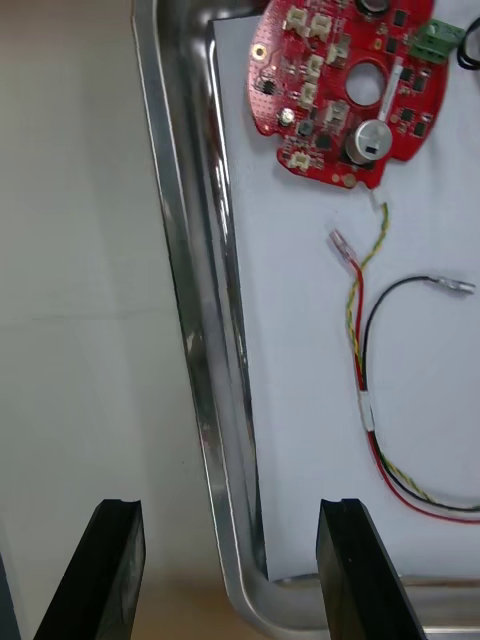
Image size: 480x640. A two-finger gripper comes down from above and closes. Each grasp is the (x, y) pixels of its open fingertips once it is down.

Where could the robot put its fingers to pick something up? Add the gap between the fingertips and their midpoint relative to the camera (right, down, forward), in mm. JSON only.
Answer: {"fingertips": [[345, 105], [375, 185]], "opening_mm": 38, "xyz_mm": [59, -80, 180]}

